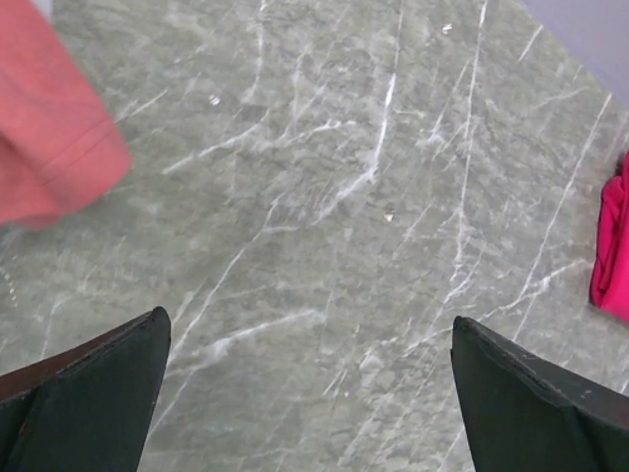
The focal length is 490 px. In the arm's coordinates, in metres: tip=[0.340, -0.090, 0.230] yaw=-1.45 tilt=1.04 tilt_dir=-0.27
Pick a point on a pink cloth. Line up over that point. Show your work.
Pink cloth: pixel (26, 147)
Spot straight below the gripper: (145, 301)
Error right in the picture ~ -0.074 m
Error up in the picture ~ 0.064 m
Picture right, in the arm's axes = (cos(yaw), sin(yaw)) = (cos(-1.45), sin(-1.45)) = (0.121, -0.993)
Picture up, in the arm's axes = (-sin(yaw), cos(yaw)) = (0.993, 0.121)
Move = error right * picture right + error up * picture up = -0.074 * (0.121, -0.993) + 0.064 * (0.993, 0.121) = (0.055, 0.081) m
Target = tip + move = (0.340, -0.090) + (0.055, 0.081) = (0.395, -0.009) m
Distance to move = sqrt(0.055**2 + 0.081**2) = 0.098 m
Lined up to begin with (within 0.02 m)? 0.098 >= 0.02, so no
